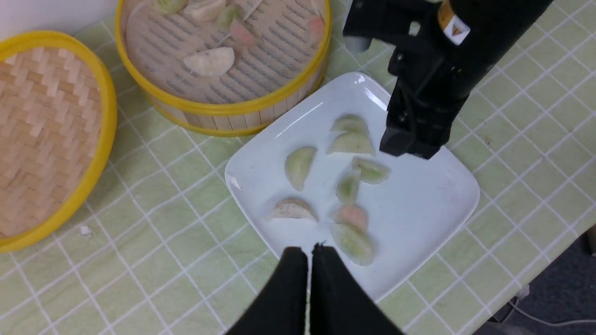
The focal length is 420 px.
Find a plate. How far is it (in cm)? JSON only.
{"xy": [421, 204], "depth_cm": 49.5}
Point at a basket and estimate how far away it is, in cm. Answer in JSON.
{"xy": [57, 86], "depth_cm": 49.3}
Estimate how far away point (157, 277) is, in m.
0.464
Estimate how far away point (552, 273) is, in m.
1.232
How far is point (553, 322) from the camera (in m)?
1.186
